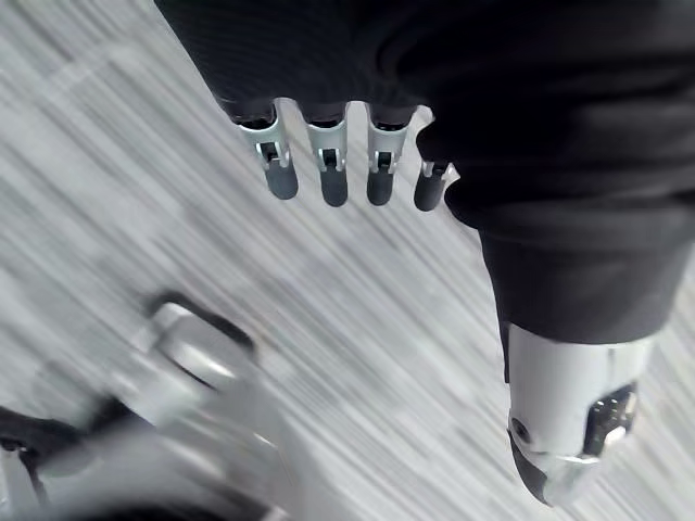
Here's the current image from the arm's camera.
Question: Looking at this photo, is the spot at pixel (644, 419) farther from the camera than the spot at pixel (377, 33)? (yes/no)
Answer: Yes.

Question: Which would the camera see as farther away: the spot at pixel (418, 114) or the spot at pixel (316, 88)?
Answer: The spot at pixel (418, 114).

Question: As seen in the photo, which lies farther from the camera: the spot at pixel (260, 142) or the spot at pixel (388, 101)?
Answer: The spot at pixel (260, 142).

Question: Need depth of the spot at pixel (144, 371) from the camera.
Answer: 12.4 inches.

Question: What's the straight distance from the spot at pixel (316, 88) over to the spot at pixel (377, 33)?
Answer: 1.0 inches.

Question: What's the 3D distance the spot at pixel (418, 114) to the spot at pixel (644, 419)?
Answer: 27.3 inches.

